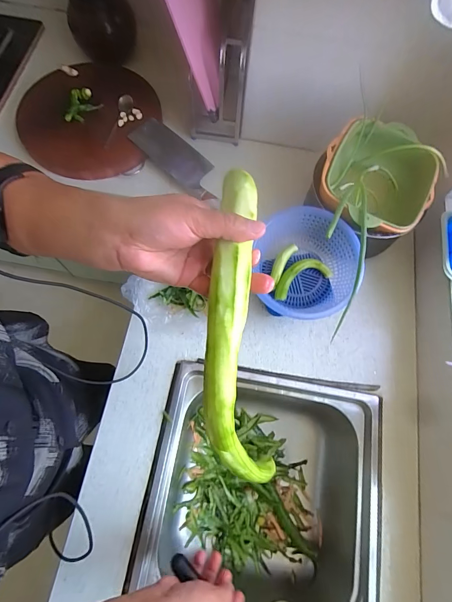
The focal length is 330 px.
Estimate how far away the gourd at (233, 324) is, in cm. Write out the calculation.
Edges: (229, 170), (250, 482)
Real span ≈ 29.7 cm
Span in the image = √((250 - 229)² + (482 - 170)²) = 313 px
Depth = focal length · real span / span in the image = 330 · 29.7 / 313 = 31.3 cm
